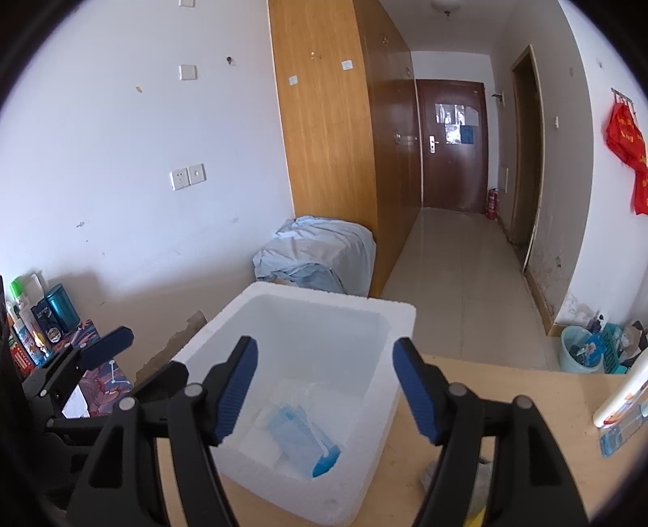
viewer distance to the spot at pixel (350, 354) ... 23.5 cm
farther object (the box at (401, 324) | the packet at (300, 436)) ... the packet
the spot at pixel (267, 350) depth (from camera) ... 26.3 cm
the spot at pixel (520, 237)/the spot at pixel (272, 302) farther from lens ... the spot at pixel (520, 237)
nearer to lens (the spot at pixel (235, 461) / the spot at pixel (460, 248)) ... the spot at pixel (235, 461)
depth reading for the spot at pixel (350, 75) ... 103.0 cm
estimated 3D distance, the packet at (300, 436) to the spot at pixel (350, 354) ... 10.9 cm
